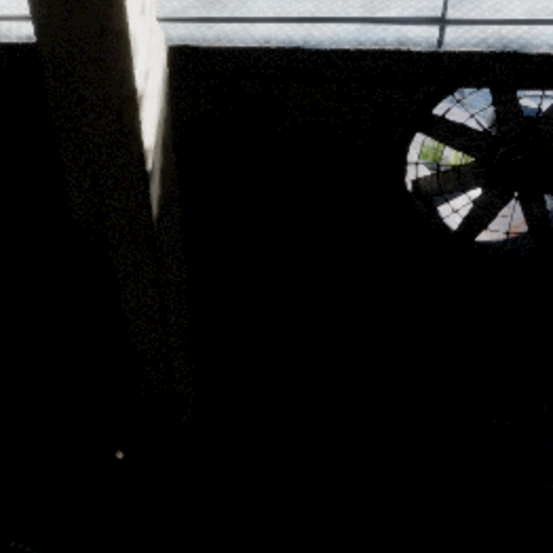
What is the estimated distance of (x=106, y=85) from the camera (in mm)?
3016

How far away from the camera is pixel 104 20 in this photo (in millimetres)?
2815

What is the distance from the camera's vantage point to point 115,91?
9.94ft

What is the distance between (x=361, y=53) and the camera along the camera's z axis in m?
3.34

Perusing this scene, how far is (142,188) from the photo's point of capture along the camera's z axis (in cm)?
336

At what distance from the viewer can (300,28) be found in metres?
3.57

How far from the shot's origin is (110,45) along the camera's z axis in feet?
9.47

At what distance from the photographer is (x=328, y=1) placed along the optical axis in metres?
3.90
